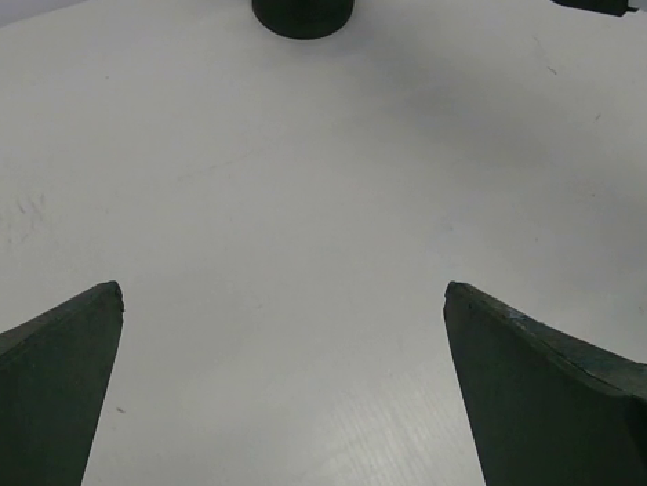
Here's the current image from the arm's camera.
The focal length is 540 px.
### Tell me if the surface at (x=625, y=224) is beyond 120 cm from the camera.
nope

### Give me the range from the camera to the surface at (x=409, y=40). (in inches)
It's about 22.5 in away.

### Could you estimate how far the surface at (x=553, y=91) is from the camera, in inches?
About 22.0 in from the camera.

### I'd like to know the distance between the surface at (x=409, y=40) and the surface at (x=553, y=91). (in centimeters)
15.6 cm

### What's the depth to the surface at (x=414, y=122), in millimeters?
Maybe 531 mm.

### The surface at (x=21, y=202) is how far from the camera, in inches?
It's about 18.4 in away.

